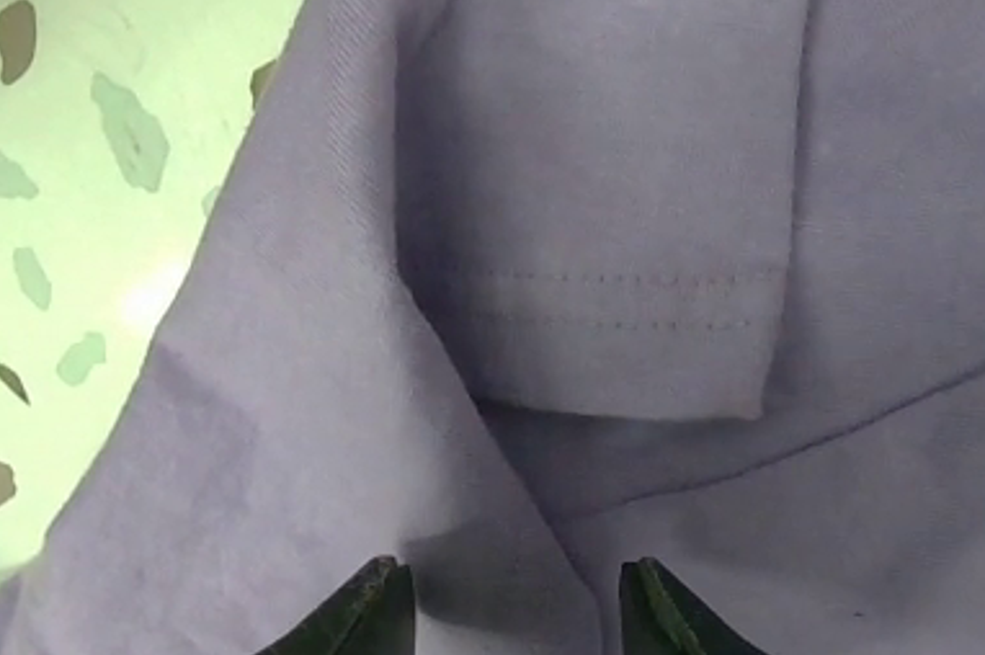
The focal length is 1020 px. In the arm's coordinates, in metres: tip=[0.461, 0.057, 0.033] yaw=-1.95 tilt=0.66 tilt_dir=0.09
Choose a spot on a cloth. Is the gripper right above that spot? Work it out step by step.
Cloth: at (712, 205)
Where the gripper would land: (532, 560)
Gap right in the image ≈ 0.024 m
Gap up in the image ≈ 0.054 m
Image right, in the arm's axes = (cos(yaw), sin(yaw)) = (cos(-1.95), sin(-1.95)) = (-0.370, -0.929)
Image up, in the arm's axes = (-sin(yaw), cos(yaw)) = (0.929, -0.370)
Move = gap right × image right + gap up × image up = 0.024 × (-0.370, -0.929) + 0.054 × (0.929, -0.370) = (0.041, -0.042) m
Goal = tip + move = (0.461, 0.057) + (0.041, -0.042) = (0.502, 0.015) m
Length of the move = √(0.041² + (-0.042)²) = 0.059 m
Lined up (within 0.02 m)? 0.059 ≥ 0.02, so no
